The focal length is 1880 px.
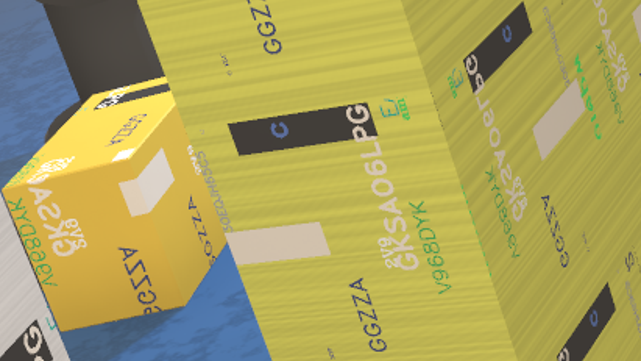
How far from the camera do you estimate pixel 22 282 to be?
0.712 meters

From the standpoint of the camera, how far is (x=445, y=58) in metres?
0.360

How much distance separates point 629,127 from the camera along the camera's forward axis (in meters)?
0.433

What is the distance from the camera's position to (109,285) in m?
0.900

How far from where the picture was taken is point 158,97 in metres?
0.955

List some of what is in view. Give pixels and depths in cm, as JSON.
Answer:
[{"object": "box", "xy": [117, 210], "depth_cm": 88.2}]

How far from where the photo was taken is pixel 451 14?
36.5 centimetres

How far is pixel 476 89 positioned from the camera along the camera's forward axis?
0.370 metres
